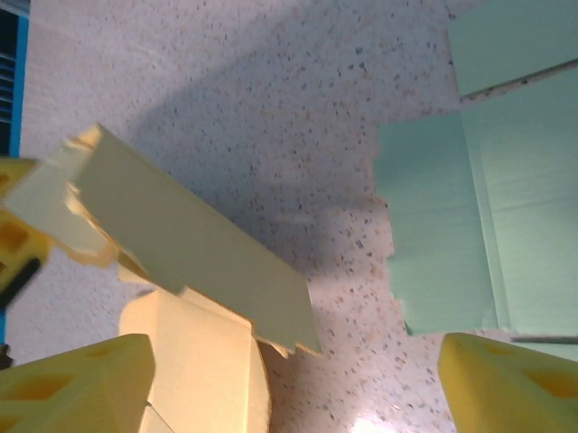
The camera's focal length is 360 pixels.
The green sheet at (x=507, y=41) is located 6 in from the end effector's fingertips.
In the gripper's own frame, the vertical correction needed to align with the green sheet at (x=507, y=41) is 3 in up.
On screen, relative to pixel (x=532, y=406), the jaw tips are higher.
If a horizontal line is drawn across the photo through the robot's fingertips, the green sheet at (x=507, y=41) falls above it.
